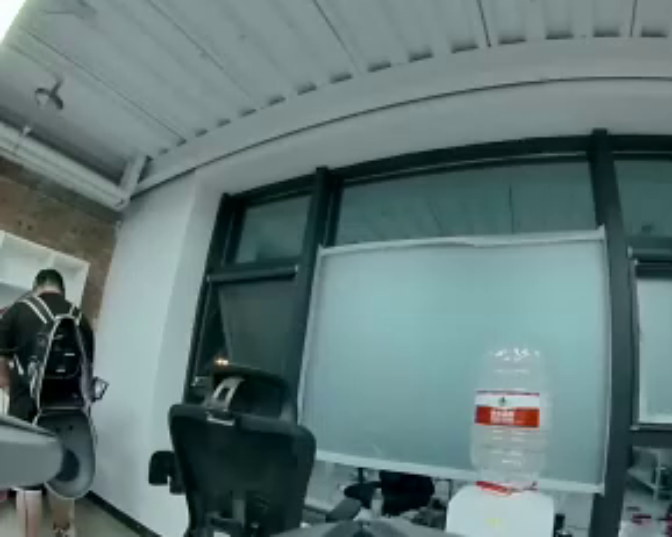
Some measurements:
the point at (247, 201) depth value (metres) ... 2.75
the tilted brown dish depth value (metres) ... Not in the image
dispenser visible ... Yes
